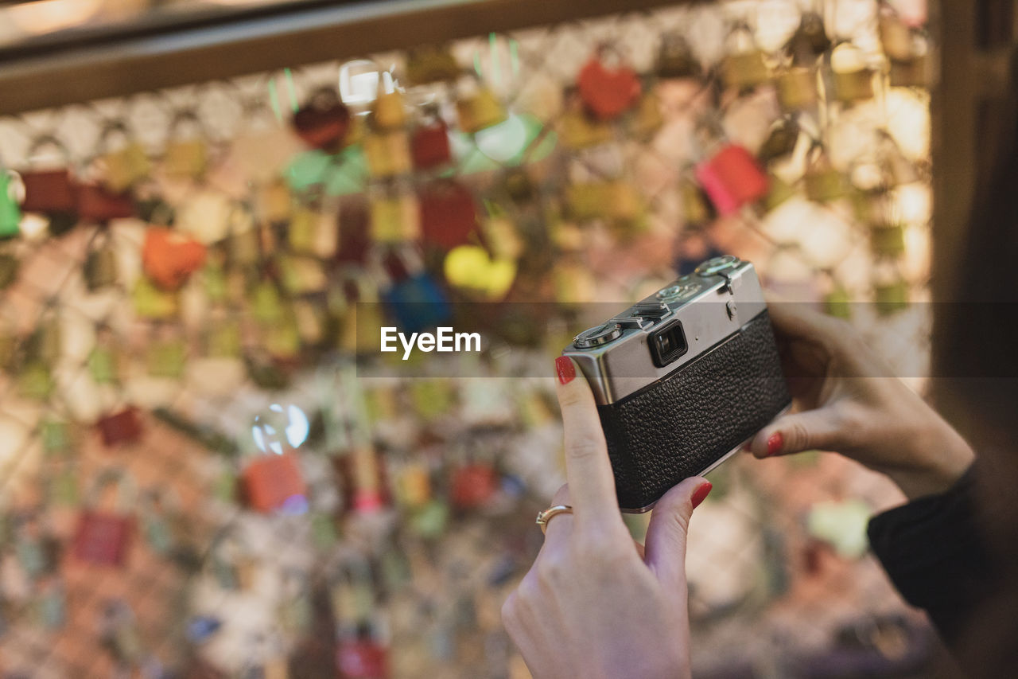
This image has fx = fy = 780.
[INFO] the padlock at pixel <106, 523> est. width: 0.042 metres
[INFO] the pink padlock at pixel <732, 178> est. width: 0.045 metres
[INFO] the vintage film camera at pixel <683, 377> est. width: 0.121 metres
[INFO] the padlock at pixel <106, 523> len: 0.073 metres
